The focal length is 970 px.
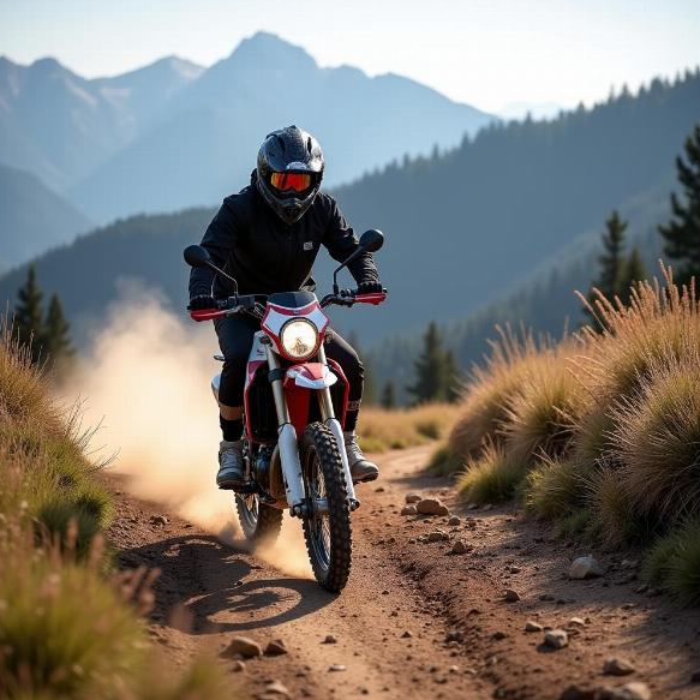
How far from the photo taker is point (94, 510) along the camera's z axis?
6786 millimetres

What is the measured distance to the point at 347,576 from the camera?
19.5 feet

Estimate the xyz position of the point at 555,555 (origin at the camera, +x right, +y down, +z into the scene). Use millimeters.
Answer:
(1471, 1471, 6940)

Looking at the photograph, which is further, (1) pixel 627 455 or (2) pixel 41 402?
(2) pixel 41 402

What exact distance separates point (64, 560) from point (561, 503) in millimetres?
4309

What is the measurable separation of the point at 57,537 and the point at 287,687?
1234mm

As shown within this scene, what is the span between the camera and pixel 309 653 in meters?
4.87

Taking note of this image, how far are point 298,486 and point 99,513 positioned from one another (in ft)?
5.26

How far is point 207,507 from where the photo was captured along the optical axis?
9.31m

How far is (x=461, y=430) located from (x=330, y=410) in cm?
665

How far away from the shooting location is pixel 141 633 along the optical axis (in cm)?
419

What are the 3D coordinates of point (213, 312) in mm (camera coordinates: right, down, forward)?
(-941, -256, 6659)

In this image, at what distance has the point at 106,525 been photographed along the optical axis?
6.77m

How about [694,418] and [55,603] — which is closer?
[55,603]

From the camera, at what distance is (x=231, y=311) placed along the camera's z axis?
6636 mm

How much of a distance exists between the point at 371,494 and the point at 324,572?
4827 millimetres

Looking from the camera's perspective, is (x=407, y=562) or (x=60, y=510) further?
(x=407, y=562)

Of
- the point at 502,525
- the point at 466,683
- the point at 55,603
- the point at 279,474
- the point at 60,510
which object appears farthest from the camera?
the point at 502,525

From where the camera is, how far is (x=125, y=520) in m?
7.80

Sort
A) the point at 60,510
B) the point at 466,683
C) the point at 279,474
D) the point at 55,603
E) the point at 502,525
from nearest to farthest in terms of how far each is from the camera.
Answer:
the point at 55,603 < the point at 466,683 < the point at 60,510 < the point at 279,474 < the point at 502,525

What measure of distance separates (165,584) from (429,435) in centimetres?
1747

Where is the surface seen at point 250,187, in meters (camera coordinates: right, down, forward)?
(-0.74, -1.21, 7.23)

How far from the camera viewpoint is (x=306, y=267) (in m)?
7.53
